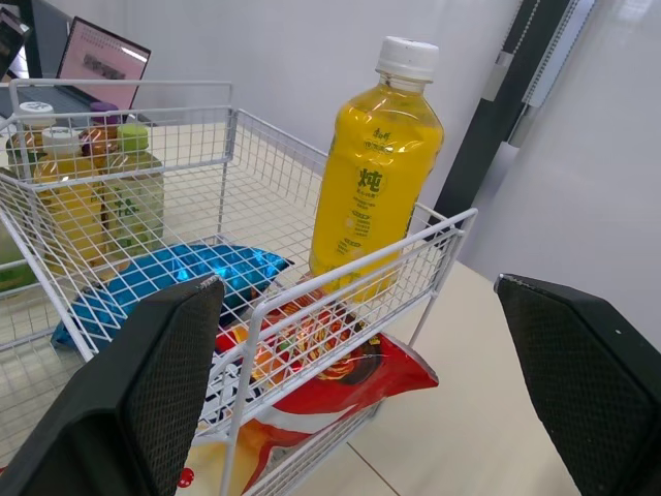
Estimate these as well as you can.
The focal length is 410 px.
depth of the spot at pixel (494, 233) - 0.744 m
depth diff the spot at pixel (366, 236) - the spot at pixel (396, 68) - 0.030 m
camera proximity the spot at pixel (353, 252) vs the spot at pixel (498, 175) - the spot at pixel (353, 252)
